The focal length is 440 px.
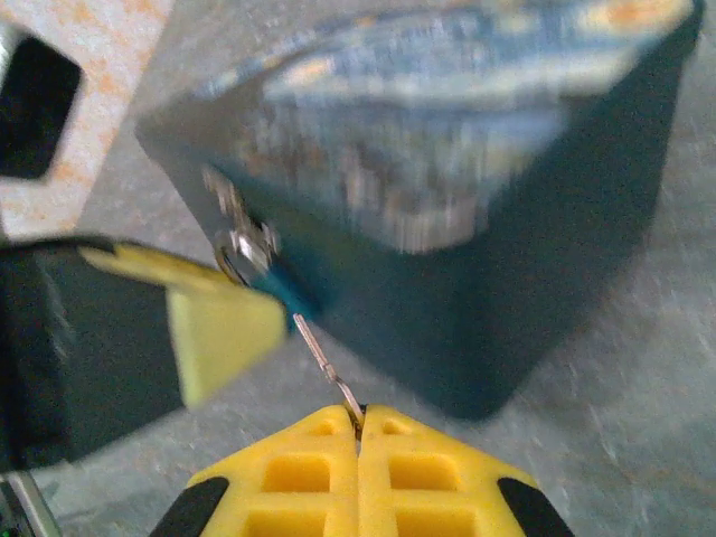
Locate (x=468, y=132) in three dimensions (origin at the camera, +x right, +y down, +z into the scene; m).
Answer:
(0.024, -0.030, 0.100)

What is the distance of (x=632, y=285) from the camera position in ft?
0.549

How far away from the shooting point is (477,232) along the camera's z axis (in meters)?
0.082

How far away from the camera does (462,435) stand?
18.8 centimetres

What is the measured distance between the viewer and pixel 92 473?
356mm

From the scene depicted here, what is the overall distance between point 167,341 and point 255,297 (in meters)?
0.031

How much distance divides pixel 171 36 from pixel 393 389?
23.24 inches

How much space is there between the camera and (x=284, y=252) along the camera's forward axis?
12.8 centimetres

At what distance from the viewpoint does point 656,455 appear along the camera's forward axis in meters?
0.147

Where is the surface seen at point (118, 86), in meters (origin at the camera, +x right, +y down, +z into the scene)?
(-0.369, -0.269, 0.654)

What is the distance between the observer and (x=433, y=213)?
83 millimetres

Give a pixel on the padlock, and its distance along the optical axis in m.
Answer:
(281,293), 0.146 m

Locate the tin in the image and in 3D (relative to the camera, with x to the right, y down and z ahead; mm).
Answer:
[470,235], at (20, -5, 81)

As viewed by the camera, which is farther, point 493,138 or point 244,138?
point 244,138

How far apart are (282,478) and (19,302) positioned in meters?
0.094

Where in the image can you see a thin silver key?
(327, 363)

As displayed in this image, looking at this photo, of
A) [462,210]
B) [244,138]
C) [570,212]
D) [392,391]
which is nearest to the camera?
[462,210]

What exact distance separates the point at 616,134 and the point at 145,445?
1.159 feet

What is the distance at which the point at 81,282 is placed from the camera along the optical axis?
0.379 ft

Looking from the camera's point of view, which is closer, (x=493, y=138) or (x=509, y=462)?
(x=493, y=138)
